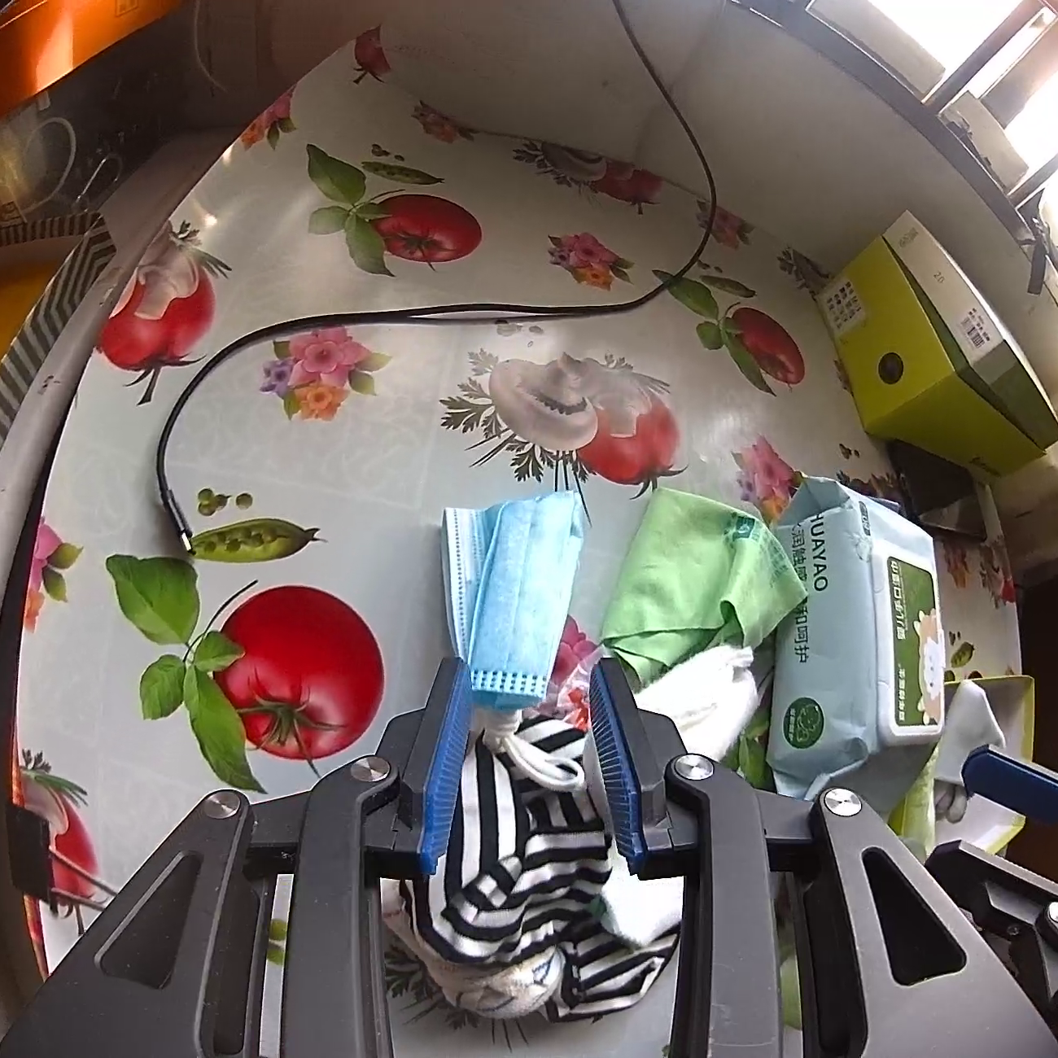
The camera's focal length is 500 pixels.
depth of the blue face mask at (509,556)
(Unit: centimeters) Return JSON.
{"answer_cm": 16.9}
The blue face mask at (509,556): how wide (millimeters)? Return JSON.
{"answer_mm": 42}
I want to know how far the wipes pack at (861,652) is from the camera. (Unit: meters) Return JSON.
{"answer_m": 0.180}
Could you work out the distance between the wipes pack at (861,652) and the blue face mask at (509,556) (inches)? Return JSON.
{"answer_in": 6.2}
